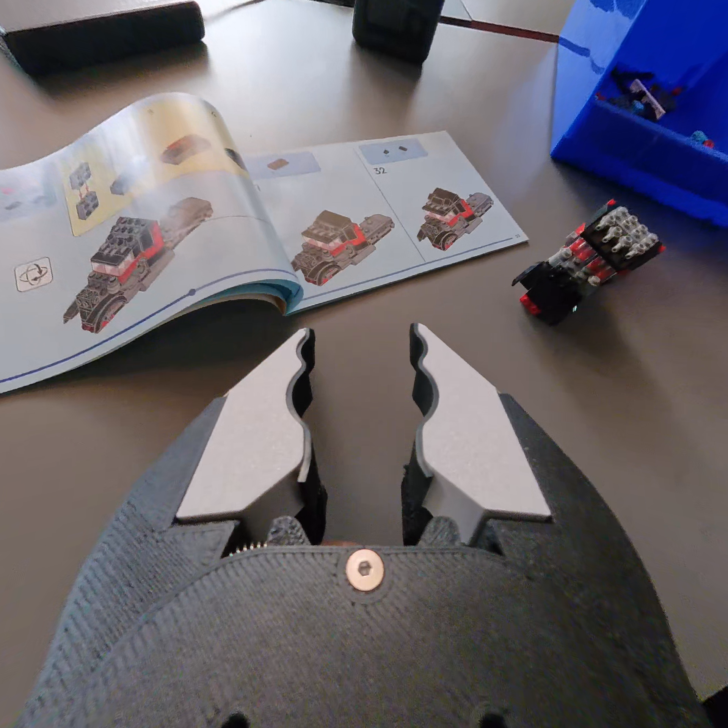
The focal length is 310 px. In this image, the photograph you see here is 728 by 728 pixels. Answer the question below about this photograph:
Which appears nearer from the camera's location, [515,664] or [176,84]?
[515,664]

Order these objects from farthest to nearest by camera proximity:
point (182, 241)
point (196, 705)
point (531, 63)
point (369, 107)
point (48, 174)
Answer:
point (531, 63), point (369, 107), point (48, 174), point (182, 241), point (196, 705)

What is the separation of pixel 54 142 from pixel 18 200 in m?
0.051

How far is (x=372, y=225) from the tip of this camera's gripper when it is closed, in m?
0.097

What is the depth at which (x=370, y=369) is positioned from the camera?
0.171m

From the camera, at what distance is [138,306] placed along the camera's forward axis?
13.7 centimetres

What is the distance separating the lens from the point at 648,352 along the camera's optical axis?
0.717 ft

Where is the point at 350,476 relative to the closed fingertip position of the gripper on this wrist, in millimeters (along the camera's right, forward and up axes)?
(-7, -4, -71)

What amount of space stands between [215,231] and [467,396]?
5.16 inches

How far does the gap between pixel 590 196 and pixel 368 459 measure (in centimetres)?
30.9

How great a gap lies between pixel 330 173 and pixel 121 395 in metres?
0.191

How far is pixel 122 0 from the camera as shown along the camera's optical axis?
20.9cm

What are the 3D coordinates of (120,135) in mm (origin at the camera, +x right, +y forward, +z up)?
(-128, 160, 120)

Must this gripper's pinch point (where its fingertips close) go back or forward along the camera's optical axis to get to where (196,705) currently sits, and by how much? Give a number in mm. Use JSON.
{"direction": "back", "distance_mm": 114}

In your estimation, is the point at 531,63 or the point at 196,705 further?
the point at 531,63

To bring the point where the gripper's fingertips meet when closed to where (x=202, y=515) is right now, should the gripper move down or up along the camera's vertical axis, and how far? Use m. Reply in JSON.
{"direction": "down", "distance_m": 0.047}

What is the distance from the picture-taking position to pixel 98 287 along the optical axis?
144 millimetres

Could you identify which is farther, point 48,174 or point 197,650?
point 48,174

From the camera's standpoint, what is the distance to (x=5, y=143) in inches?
6.92

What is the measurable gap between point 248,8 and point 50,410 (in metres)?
0.373

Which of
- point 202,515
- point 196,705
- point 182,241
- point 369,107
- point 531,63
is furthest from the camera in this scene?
point 531,63

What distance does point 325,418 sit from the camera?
15.6cm

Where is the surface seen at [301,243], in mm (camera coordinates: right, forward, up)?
(-39, 190, 75)

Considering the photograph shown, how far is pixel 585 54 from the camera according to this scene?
0.909 ft

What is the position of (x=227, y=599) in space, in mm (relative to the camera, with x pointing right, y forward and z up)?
(-21, 47, -36)

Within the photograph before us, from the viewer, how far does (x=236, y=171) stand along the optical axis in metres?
0.159

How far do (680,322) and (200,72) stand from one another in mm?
416
